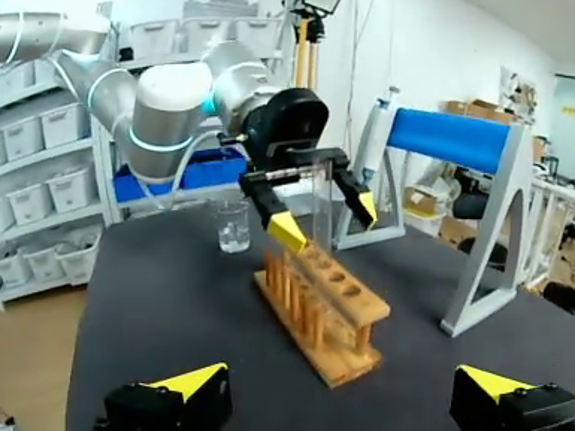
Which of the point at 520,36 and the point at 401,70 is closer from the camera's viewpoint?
the point at 401,70

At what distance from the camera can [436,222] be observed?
2.264 meters

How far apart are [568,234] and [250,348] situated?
3349 mm

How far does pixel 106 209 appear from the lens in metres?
1.765

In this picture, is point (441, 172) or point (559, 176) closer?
point (441, 172)

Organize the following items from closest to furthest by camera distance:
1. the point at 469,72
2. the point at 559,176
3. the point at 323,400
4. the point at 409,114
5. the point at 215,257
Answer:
the point at 323,400
the point at 409,114
the point at 215,257
the point at 469,72
the point at 559,176

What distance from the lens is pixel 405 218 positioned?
2.360 meters

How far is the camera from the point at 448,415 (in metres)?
0.228

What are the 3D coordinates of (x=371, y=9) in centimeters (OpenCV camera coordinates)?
(68.1, -201.5, 248.8)

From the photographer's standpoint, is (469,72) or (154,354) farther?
(469,72)

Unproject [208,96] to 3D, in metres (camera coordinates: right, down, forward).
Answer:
(-0.117, -0.171, 0.421)

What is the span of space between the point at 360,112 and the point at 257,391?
2.876 meters

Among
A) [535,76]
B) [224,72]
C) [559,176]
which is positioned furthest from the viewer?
[559,176]

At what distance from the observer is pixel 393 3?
2.530 meters

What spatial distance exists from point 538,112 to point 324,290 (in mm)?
5724

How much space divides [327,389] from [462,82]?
12.885 ft

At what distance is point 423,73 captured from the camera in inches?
115.02

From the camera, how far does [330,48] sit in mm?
2501

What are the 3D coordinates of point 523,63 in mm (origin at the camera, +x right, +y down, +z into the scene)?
(3386, -2533, 3407)

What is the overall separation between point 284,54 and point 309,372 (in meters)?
1.984

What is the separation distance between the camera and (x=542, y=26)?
2565 millimetres

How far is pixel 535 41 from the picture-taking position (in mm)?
3250

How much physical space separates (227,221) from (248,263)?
0.085m
